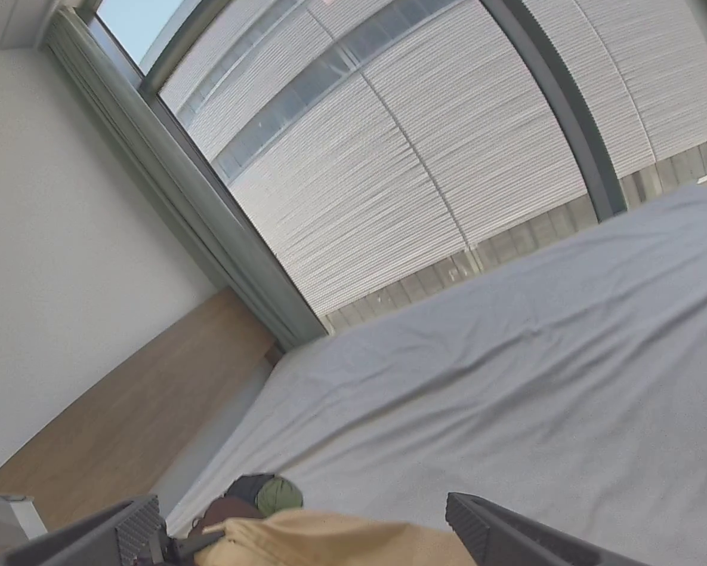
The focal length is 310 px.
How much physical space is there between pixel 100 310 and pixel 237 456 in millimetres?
777

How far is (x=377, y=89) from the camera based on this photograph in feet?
3.867

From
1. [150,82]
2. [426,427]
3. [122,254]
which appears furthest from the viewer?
[150,82]

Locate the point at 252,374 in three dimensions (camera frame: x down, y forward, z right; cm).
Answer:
(43.7, 139.6, -48.6)

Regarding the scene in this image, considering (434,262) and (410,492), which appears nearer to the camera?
(410,492)

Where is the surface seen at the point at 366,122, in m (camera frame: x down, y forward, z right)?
(-0.657, 1.236, 0.068)

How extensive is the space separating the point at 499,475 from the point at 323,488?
0.369 meters

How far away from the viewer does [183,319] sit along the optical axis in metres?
1.202

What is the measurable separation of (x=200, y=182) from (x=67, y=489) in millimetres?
1333

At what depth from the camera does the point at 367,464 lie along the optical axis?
58.8 cm

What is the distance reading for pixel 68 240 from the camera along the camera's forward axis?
0.942 meters

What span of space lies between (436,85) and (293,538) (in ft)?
4.666

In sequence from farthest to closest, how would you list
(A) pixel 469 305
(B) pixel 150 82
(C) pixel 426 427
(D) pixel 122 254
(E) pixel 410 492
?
(B) pixel 150 82 > (D) pixel 122 254 > (A) pixel 469 305 > (C) pixel 426 427 > (E) pixel 410 492

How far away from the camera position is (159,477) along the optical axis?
0.777 meters

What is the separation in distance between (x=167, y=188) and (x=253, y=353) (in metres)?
0.911

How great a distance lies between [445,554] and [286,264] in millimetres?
1417

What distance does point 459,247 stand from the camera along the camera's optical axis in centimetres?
133.1

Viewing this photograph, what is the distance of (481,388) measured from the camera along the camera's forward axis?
0.629 meters

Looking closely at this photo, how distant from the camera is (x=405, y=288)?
144.9cm

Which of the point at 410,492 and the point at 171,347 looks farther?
the point at 171,347

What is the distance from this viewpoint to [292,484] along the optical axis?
23.73 inches

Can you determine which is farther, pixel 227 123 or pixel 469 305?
pixel 227 123

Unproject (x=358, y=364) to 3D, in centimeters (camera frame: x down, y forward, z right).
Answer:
(27.7, 104.3, 2.0)
